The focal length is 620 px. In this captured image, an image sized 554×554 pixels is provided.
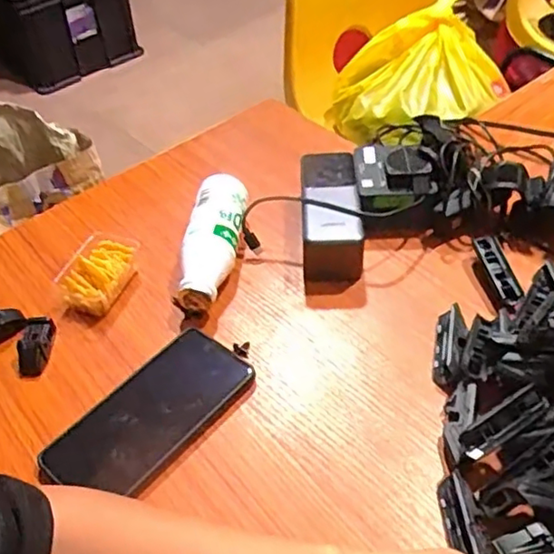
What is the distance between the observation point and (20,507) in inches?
13.48

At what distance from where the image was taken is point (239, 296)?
564 millimetres

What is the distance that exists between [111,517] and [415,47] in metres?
0.875

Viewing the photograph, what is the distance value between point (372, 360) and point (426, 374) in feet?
0.144

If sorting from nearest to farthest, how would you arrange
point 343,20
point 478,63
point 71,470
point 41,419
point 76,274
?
point 71,470 → point 41,419 → point 76,274 → point 478,63 → point 343,20

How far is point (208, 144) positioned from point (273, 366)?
12.86 inches

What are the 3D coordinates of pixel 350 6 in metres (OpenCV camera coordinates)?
(0.125, -0.463, 1.096)

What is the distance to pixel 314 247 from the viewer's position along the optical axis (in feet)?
1.795

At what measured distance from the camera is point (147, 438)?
0.450 meters

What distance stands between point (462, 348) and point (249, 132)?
15.36 inches

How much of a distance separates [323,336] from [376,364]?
0.051m

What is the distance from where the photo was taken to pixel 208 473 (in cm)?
44.4

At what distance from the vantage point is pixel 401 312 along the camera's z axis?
0.540 meters

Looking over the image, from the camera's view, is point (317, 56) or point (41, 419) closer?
point (41, 419)

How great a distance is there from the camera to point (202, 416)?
1.533 ft

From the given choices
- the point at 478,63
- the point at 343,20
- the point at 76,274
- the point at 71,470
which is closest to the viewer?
the point at 71,470

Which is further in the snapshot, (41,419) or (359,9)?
(359,9)

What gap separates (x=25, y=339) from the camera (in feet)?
1.714

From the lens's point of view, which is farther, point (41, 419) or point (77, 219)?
point (77, 219)

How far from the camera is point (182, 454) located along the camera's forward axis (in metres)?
0.450

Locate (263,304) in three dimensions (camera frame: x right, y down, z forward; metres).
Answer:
(-0.012, 0.024, 0.552)

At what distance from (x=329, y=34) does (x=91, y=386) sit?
810 mm

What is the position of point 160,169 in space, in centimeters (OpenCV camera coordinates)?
(-13.3, -12.3, 71.5)
